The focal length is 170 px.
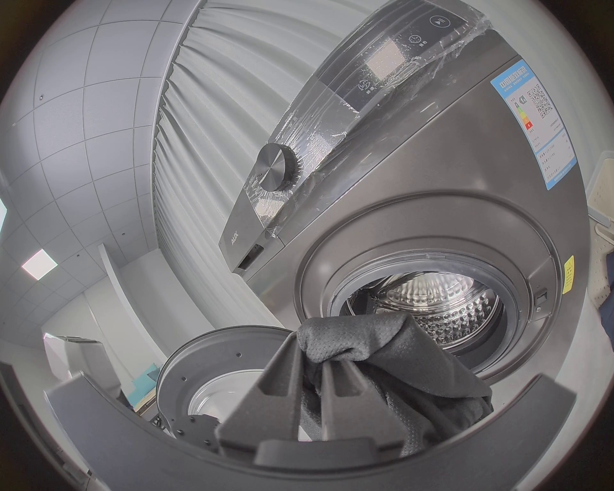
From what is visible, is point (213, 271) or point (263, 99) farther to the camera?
point (213, 271)

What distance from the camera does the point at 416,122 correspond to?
10.6cm

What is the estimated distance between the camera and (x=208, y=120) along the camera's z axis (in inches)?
34.32

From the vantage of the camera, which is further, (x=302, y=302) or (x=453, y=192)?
(x=302, y=302)

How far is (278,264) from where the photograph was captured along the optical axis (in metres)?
0.288

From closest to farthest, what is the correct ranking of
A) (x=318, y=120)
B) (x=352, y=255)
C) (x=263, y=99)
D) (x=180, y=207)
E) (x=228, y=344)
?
(x=318, y=120) < (x=352, y=255) < (x=228, y=344) < (x=263, y=99) < (x=180, y=207)

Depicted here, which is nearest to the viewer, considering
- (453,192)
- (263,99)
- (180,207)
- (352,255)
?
(453,192)

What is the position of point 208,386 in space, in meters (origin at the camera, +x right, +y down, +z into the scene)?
(-0.193, 0.273, 0.230)

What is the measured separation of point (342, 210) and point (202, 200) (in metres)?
1.479

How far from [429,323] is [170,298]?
169.32 inches

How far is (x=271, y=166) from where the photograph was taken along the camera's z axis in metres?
0.184

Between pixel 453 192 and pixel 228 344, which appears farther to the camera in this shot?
pixel 228 344

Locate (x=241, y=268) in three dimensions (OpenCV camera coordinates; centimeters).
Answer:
(-15.4, 5.4, 37.1)

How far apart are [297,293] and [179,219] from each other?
7.086ft

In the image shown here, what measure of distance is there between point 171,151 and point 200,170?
2.241 ft

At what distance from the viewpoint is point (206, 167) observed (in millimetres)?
1060

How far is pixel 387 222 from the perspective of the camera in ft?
0.564

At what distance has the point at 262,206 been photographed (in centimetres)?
23.7

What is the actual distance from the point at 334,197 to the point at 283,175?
62mm

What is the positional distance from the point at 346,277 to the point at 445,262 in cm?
13.0

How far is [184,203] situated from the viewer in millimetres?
1481

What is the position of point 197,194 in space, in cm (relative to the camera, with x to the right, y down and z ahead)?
(-98.0, -44.9, 127.4)

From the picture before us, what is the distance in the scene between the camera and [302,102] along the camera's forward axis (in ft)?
0.486
